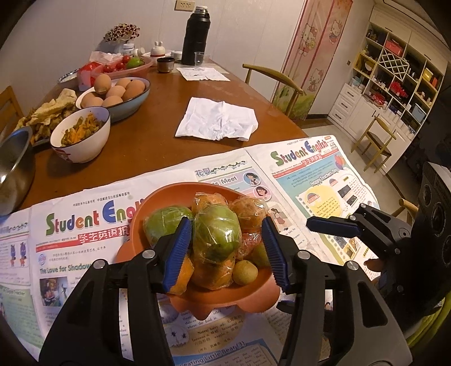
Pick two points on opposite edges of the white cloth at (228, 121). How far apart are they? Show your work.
True span ~ 16.0 cm
Opposite edges: (183, 117), (258, 124)
Span in pixels = sqrt((258 - 183)**2 + (124 - 117)**2) = 75 px
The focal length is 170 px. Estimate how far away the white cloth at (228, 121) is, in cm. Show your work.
Depth = focal length * true span / span in pixels = 170 * 16.0 / 75 = 36.3 cm
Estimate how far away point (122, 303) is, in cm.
11.7
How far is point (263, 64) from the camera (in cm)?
123.6
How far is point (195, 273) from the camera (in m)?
0.133
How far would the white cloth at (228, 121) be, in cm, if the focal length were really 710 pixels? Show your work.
Depth = focal length * true span / span in pixels = 710 * 16.0 / 75 = 151.5 cm
